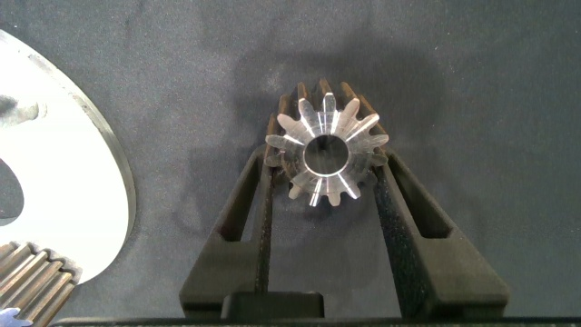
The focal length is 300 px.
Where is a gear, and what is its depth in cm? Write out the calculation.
Position in the image: (325, 169)
Edge pixels: (280, 124), (367, 170)
Span in pixels = sqrt((367 - 280)**2 + (170 - 124)**2) = 98 px
True span ~ 3.4 cm
Distance = focal length * true span / span in pixels = 300 * 3.4 / 98 = 10.4 cm
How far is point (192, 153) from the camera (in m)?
0.129
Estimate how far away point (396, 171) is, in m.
0.101
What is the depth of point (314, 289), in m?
0.162
